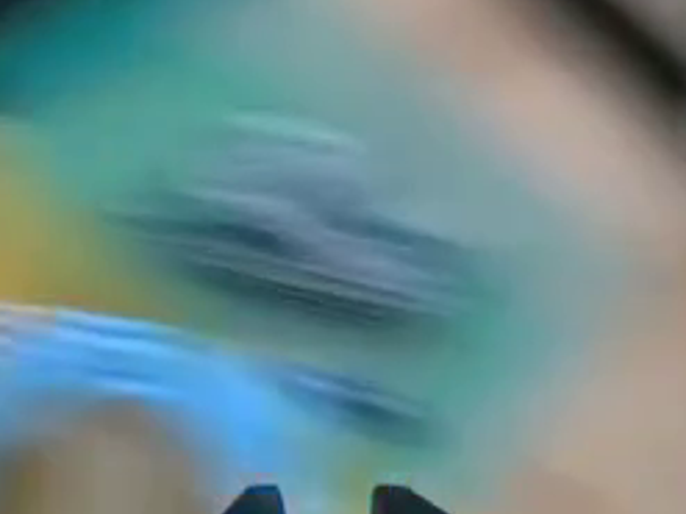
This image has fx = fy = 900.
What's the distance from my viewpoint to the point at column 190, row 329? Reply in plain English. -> Around 39.5 cm.
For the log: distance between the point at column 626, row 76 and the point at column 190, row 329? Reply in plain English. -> That's roughly 37.3 cm.
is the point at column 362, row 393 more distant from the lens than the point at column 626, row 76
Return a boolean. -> False
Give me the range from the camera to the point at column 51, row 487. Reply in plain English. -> Looks like 33.1 cm.
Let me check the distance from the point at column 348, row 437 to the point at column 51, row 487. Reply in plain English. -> Just about 13.4 cm.
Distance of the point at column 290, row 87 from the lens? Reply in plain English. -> Roughly 49.7 cm.
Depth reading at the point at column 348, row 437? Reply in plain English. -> Close to 40.0 cm.
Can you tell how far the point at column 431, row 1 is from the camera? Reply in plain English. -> I'd say 58.6 cm.
